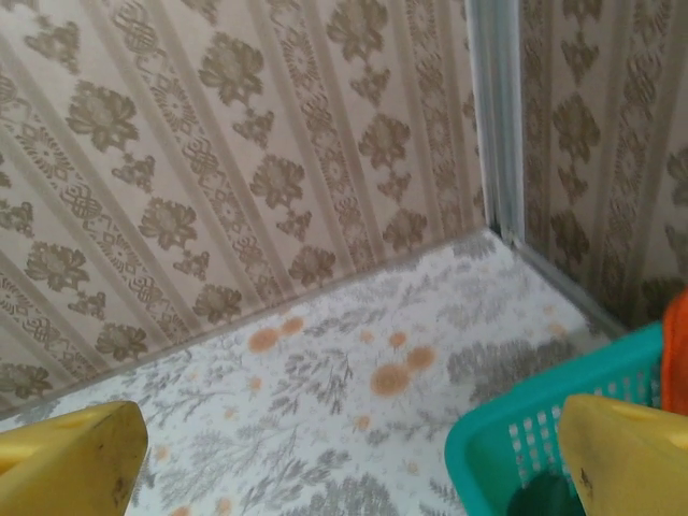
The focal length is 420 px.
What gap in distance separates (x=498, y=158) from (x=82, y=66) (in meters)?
0.476

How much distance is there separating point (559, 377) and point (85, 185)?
1.608ft

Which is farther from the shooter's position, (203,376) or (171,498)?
(203,376)

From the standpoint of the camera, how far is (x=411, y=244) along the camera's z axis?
2.010ft

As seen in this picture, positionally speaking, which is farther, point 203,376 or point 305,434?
point 203,376

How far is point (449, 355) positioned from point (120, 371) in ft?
1.417

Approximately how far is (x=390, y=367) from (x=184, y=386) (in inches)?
9.98

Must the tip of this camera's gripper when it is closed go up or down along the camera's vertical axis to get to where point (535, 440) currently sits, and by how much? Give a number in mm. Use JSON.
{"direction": "down", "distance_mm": 88}

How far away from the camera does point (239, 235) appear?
53.5 cm

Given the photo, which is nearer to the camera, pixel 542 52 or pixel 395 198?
pixel 542 52

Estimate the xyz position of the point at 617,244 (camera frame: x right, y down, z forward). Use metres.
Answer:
(0.272, -0.013, 0.418)

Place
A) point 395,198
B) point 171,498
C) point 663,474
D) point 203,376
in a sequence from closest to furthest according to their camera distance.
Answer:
point 663,474 → point 171,498 → point 203,376 → point 395,198

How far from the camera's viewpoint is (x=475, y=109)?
526 millimetres

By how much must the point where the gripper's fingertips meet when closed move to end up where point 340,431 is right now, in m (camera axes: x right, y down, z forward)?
(-0.008, 0.133, 0.311)

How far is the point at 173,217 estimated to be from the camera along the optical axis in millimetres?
500

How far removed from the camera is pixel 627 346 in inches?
11.06

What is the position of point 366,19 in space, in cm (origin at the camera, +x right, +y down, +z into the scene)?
(2.0, -25.1, 44.0)

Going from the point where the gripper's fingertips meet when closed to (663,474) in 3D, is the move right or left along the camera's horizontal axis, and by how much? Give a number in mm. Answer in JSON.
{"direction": "right", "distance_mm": 48}

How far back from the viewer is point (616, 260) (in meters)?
0.429

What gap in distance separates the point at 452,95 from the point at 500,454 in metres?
0.403

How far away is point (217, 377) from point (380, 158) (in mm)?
335

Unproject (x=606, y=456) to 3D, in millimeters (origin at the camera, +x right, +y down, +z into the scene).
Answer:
(49, 37, 78)

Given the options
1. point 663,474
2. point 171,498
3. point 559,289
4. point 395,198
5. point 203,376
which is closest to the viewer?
point 663,474

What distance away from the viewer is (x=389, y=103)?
1.624ft

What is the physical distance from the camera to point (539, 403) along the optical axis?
0.887 ft

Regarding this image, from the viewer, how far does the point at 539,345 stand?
0.420 meters

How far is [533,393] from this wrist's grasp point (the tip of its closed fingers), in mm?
222
